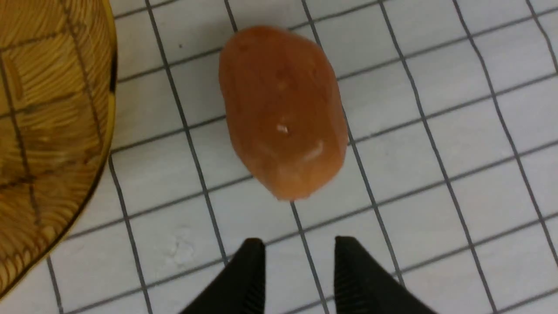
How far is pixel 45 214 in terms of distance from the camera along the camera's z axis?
22.7 cm

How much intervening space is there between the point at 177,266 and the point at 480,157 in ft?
0.670

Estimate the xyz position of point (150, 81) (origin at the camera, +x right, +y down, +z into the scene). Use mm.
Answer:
(-88, -53, 256)

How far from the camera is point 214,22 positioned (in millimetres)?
264

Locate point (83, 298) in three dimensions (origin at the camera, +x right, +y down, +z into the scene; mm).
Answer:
(-120, 79, 234)

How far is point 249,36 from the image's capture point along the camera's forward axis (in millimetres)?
214

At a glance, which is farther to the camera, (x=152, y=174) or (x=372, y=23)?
(x=372, y=23)

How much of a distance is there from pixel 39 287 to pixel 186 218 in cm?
9.3

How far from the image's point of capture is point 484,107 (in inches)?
10.41

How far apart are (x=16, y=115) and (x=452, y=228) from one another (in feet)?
0.925

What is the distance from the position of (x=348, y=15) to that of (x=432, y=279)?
181 mm

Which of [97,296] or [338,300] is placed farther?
[97,296]

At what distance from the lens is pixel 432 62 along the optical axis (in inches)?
10.52

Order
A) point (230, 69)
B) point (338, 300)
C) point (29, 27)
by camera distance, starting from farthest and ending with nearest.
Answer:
point (29, 27), point (230, 69), point (338, 300)

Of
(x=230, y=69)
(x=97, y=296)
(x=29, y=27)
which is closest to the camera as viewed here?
(x=230, y=69)

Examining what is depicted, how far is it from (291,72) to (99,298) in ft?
0.566

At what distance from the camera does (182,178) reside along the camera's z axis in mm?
247

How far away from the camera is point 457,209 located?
0.254m

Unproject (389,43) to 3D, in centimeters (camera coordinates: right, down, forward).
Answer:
(6.9, -8.2, 26.8)

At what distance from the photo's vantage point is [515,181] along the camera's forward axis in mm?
258

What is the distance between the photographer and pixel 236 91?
20.8cm

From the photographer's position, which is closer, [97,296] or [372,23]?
[97,296]

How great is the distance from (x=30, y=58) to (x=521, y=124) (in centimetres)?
32.1
